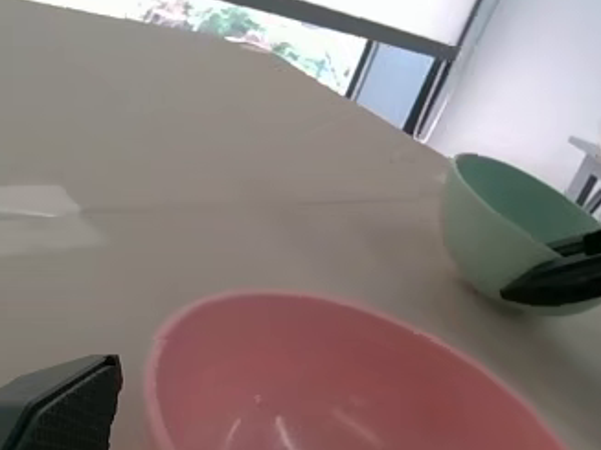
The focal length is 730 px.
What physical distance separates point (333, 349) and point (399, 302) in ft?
0.479

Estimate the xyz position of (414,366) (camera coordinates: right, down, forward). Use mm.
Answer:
(43, 53, 267)

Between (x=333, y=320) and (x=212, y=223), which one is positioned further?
(x=212, y=223)

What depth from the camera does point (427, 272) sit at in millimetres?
470

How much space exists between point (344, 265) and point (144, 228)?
4.77 inches

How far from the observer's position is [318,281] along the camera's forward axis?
403mm

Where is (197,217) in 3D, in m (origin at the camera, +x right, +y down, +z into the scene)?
(-0.059, -0.003, 0.421)

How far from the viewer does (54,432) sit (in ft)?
0.250

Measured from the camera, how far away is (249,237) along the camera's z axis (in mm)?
421

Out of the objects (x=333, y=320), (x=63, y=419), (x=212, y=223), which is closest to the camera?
(x=63, y=419)

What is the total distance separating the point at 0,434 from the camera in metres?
0.071

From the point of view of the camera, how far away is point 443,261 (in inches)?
19.60

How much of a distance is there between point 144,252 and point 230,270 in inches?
1.77

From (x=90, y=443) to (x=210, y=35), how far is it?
882mm

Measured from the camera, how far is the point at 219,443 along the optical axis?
24.4 cm

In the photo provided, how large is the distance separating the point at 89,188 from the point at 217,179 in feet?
0.338

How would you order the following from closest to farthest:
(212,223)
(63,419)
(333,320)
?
(63,419), (333,320), (212,223)

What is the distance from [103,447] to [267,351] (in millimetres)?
175

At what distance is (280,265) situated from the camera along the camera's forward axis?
0.403 m

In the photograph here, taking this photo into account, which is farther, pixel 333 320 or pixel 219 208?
pixel 219 208

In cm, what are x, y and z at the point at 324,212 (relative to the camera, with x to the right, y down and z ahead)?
(1.6, -0.8, 50.2)

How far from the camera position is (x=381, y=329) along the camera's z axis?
269 millimetres
